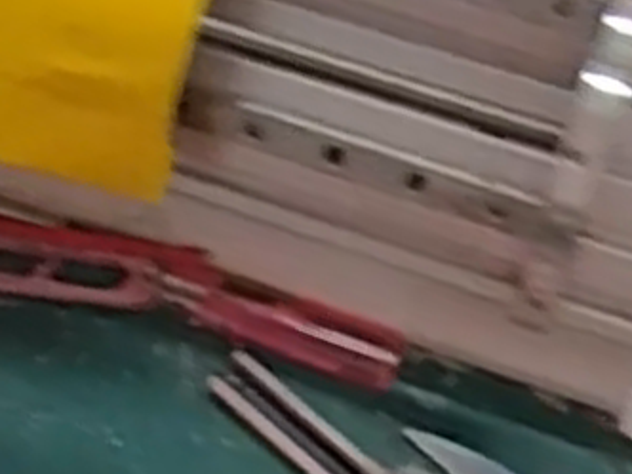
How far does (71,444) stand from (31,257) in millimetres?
63

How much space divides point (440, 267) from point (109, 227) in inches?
4.43

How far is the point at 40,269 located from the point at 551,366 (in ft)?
0.539

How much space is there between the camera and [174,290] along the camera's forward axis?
467 millimetres

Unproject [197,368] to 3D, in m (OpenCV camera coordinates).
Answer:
(-0.037, 0.041, 0.464)

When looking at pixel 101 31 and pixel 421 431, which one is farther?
pixel 421 431

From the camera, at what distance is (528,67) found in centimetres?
40.2

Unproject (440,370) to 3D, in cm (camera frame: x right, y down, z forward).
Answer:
(3.9, 4.2, 46.4)

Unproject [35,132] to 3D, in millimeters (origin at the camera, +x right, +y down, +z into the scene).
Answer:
(-79, -29, 412)

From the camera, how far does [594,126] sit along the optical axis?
365mm

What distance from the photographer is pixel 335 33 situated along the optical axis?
0.415 m

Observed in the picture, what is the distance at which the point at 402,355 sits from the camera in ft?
1.520

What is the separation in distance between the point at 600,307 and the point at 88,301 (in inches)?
6.36

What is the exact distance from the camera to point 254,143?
1.407 ft

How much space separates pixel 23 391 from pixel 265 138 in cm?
11.5

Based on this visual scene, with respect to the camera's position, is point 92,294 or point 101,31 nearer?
point 101,31

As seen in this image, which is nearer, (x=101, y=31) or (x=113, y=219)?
(x=101, y=31)

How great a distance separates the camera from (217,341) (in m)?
0.464

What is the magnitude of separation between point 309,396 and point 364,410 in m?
0.017

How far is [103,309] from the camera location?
0.472m

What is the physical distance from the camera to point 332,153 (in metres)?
0.424
